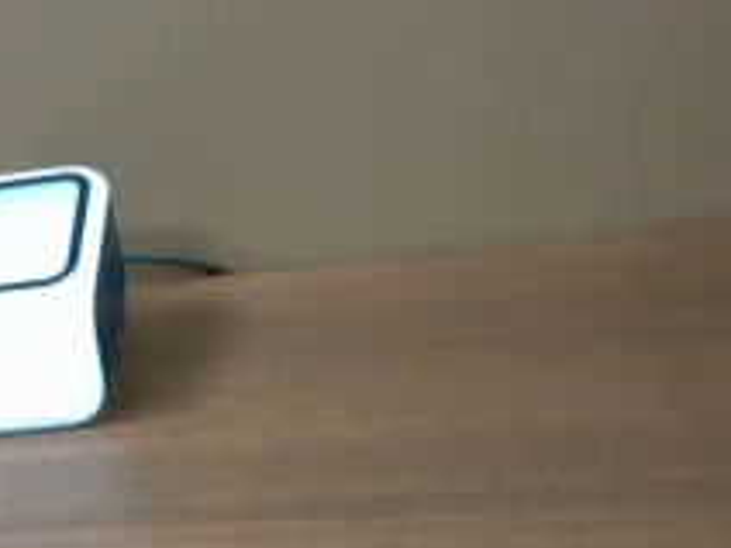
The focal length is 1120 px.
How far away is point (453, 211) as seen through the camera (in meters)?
0.623

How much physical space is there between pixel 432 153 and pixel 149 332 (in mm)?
177

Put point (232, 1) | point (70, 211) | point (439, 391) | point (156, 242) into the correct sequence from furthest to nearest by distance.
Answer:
1. point (156, 242)
2. point (232, 1)
3. point (70, 211)
4. point (439, 391)

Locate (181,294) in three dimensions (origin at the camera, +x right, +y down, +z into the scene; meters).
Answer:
(-0.104, 0.012, 0.618)

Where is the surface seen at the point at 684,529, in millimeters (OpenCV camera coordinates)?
(108, 88, 402)

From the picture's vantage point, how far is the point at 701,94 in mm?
596

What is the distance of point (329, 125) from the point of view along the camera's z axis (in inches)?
23.66

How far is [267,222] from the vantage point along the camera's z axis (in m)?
0.625

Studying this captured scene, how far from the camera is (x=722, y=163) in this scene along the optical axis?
61.2 cm

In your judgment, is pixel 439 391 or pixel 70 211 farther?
pixel 70 211

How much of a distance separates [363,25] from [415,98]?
4.7cm

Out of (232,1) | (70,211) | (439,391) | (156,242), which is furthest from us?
(156,242)

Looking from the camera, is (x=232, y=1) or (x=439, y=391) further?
(x=232, y=1)

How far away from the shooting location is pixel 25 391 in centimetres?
49.3

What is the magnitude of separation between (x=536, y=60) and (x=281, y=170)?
0.143 metres

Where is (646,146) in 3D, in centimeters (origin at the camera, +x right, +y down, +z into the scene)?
(14.2, -6.5, 60.7)

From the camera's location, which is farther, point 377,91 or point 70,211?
point 377,91

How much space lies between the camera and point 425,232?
629 millimetres

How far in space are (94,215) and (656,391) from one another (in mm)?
265

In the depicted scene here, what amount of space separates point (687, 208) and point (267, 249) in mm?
225

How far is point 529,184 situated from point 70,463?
0.942 feet

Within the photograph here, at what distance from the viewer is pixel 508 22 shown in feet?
1.897

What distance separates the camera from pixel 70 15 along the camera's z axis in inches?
22.59
